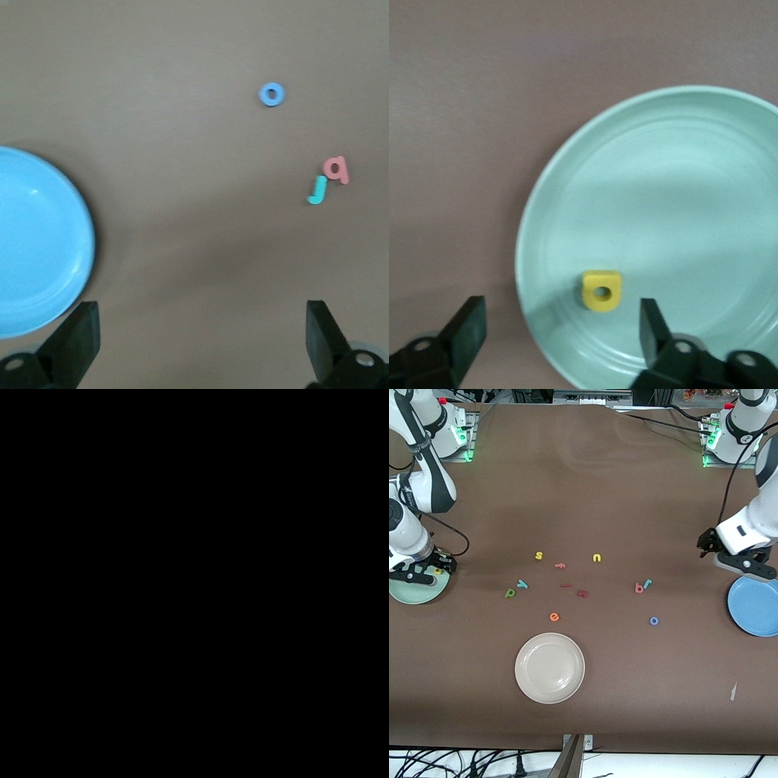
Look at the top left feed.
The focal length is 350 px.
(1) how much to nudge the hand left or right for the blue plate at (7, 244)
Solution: left: 22.3 centimetres
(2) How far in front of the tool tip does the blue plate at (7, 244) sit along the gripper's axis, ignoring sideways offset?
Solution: 20.4 centimetres
